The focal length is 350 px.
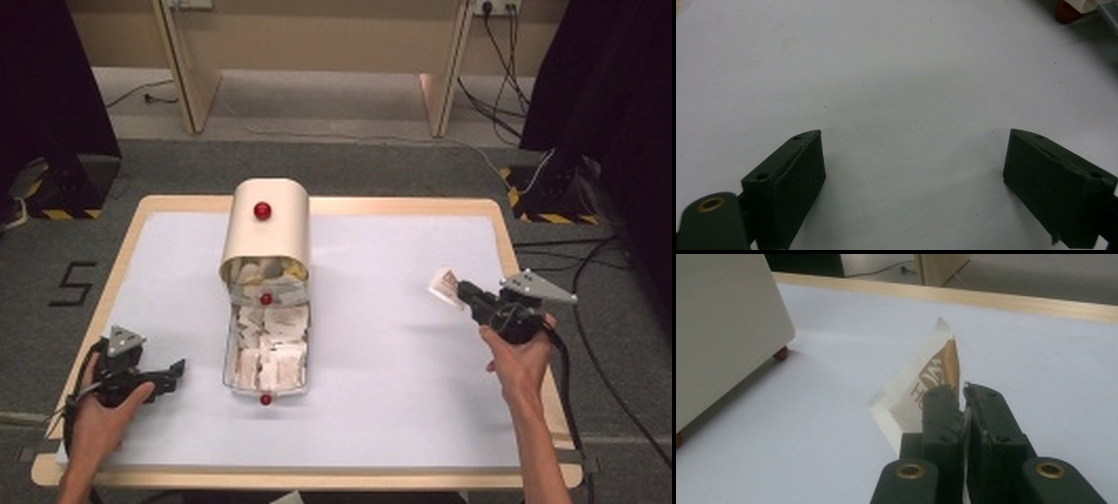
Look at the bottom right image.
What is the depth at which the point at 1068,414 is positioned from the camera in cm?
24.3

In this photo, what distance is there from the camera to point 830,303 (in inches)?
17.47

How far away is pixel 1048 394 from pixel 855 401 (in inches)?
6.07

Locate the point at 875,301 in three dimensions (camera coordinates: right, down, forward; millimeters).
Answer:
(-24, -92, 429)

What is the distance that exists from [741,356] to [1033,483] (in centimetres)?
29.3

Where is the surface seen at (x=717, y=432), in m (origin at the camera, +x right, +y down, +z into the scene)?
(-0.143, 0.042, 0.293)

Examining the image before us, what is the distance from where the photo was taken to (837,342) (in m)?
0.37

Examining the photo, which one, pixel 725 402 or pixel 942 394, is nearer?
pixel 942 394

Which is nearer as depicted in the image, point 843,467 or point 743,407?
point 843,467

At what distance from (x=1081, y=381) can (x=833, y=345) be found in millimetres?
234

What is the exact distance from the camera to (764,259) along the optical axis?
0.31 metres

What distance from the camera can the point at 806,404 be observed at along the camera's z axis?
301 mm

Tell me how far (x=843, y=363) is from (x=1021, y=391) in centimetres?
16.5

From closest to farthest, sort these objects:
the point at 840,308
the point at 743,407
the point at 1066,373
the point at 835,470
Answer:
the point at 835,470
the point at 1066,373
the point at 743,407
the point at 840,308

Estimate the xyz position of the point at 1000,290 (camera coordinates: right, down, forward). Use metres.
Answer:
(0.527, -0.446, 1.756)

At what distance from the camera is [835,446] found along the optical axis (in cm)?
25.8

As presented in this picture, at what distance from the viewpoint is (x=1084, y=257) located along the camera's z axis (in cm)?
189.2

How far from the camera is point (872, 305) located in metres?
0.42

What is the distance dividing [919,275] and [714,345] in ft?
5.06

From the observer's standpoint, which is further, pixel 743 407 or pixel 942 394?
pixel 743 407

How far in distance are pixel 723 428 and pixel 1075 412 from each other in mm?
273

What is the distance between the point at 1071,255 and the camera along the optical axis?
76.46 inches

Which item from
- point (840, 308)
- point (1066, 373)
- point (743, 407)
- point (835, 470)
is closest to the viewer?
point (835, 470)
